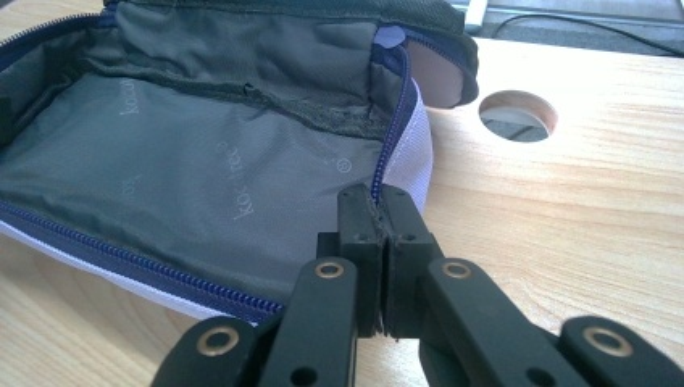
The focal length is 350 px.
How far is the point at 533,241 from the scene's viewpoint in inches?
7.07

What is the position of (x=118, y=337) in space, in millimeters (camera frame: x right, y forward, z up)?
(-108, 169, -71)

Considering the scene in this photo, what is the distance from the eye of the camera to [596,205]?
0.188 meters

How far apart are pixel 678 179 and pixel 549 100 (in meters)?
0.084

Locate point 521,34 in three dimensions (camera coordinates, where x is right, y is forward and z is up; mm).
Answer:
(722, 1394, 635)

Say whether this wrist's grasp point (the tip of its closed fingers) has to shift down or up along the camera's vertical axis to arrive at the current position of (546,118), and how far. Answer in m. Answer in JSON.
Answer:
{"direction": "up", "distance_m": 0.057}

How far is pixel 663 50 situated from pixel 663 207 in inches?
62.55

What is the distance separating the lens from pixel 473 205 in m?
0.195

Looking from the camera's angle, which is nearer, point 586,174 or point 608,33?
point 586,174

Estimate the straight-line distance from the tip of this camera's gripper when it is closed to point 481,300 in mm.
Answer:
54

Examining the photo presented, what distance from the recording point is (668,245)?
0.172 m

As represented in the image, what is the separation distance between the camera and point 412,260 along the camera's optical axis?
76 millimetres

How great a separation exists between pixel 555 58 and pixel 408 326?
26.6cm

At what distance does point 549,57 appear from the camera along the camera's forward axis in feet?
0.858

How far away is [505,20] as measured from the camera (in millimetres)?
1465

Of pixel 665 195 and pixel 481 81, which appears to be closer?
pixel 665 195

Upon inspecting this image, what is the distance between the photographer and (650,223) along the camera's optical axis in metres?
0.180

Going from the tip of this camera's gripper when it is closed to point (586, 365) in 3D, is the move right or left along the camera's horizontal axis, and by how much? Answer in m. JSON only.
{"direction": "right", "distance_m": 0.028}

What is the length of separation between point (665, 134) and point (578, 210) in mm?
85

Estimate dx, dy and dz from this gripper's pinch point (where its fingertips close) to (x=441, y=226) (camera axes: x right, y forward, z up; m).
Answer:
(0.045, 0.077, -0.012)

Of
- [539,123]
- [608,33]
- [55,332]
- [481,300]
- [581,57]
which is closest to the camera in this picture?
[481,300]

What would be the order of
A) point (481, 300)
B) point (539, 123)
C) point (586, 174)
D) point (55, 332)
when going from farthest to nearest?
1. point (539, 123)
2. point (586, 174)
3. point (55, 332)
4. point (481, 300)

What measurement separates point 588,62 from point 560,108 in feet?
0.191

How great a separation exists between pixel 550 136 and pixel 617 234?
0.231 feet

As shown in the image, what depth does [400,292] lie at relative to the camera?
7.8 cm

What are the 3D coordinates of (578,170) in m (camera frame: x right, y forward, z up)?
(0.137, 0.202, 0.013)

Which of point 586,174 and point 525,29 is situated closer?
point 586,174
